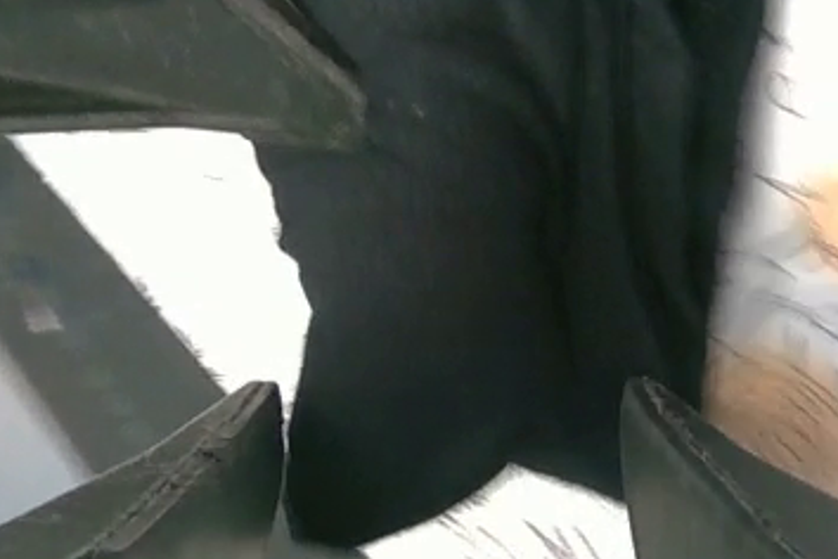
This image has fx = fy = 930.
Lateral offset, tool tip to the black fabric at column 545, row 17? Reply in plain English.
Lining my fingers up with the black fabric at column 545, row 17 takes a sideways move of 0.013 m right.
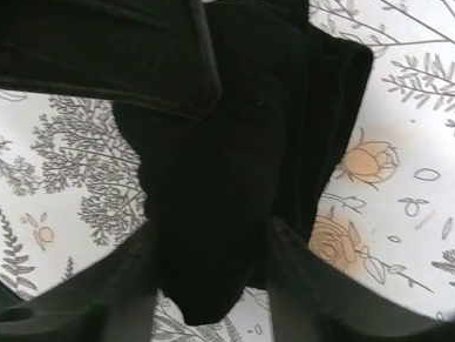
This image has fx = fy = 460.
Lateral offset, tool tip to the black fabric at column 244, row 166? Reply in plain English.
Lining my fingers up with the black fabric at column 244, row 166 takes a sideways move of 0.010 m right.
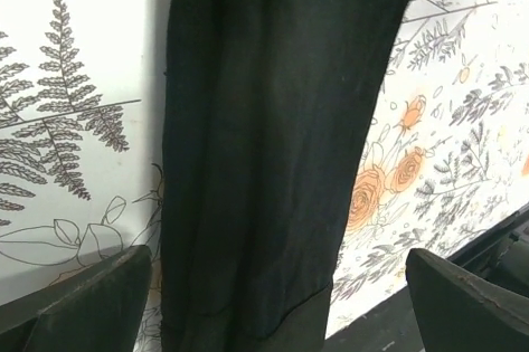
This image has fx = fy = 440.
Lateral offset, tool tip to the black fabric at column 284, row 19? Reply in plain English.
Lining my fingers up with the black fabric at column 284, row 19 takes a sideways move of 0.002 m right.
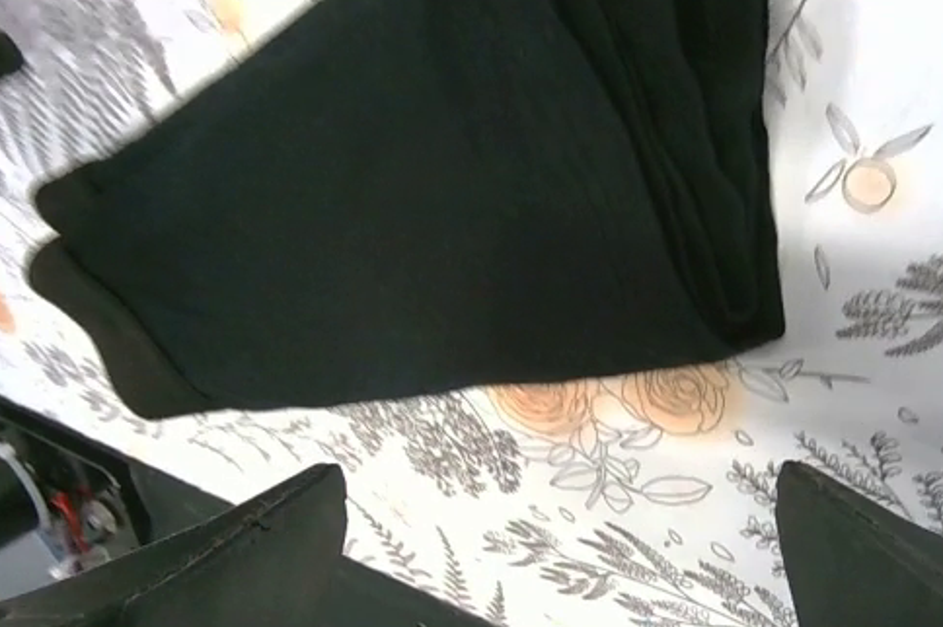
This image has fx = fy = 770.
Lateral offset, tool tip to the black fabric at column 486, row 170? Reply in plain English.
Lining my fingers up with the black fabric at column 486, row 170 takes a sideways move of 0.017 m left.
